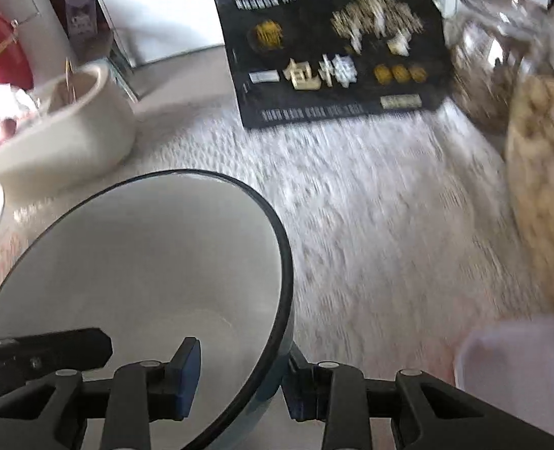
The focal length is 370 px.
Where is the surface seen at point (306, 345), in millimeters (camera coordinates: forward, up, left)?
(268, -88, -23)

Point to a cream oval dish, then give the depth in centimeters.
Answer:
(54, 143), 35.6 centimeters

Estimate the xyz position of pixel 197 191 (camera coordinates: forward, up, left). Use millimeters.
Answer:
(150, 14, 31)

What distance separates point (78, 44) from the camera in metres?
1.411

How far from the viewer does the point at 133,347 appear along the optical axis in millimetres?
158

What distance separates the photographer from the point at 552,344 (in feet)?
0.767

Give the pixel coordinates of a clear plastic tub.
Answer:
(531,381)

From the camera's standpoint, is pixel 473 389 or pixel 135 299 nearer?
pixel 135 299

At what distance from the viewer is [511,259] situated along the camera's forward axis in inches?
11.17

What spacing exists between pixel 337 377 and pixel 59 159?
1.322ft

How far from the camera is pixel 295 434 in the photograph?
8.98 inches

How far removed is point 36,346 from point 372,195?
30.2 cm

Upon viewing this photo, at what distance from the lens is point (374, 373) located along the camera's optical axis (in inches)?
9.79

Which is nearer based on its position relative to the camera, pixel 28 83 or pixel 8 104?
pixel 8 104

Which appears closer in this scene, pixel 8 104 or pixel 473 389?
pixel 473 389

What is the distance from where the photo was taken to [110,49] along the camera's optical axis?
1.208m

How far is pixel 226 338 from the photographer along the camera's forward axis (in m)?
0.146

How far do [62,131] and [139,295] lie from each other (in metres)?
0.282

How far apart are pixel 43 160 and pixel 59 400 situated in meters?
0.388
